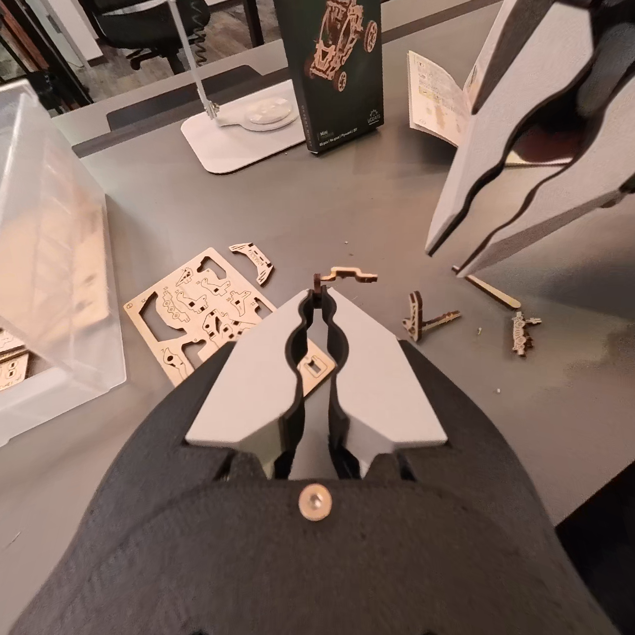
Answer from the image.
(1) Let me know the depth of point (125, 32). A rough figure will do. Say it as you would aloud.
Solution: One thousand two hundred seventy-eight millimetres
(2) Give me the depth of the grey table at (343, 206). A rough figure will do. Say it as you would aloud.
Solution: Two hundred sixty-two millimetres
(3) Point (322, 556) is how far from the camera? A rough figure will do. Say it as you would aloud.
Solution: Forty-three millimetres
(4) So how far away from us is point (456, 230) in this picture? A rough figure will do. Say it as you would aloud.
Solution: Two hundred thirty-one millimetres
